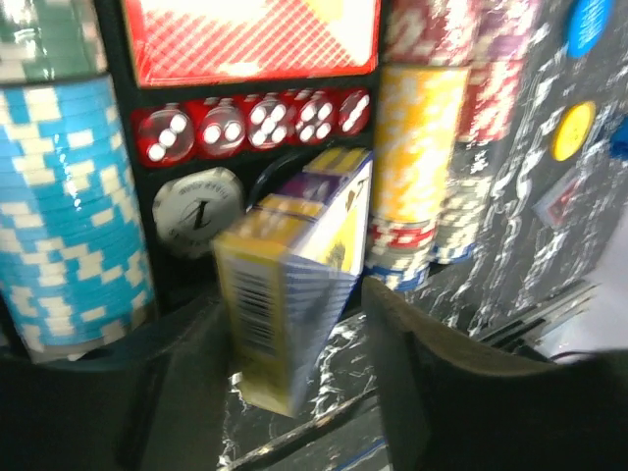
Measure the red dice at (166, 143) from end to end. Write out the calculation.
Physical size ≈ 1.7 cm
Opposite edges: (159, 108), (171, 165)
Size in the image = √((171 − 159)² + (165 − 108)²) = 58 px
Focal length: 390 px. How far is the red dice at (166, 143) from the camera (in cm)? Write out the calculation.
Distance = focal length × physical size / size in the image = 390 × 1.7 / 58 = 11.4 cm
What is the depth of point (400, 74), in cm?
15.3
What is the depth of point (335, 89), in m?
0.151
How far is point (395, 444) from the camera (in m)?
0.090
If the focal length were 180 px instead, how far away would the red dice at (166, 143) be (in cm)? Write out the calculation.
Distance = focal length × physical size / size in the image = 180 × 1.7 / 58 = 5.3 cm
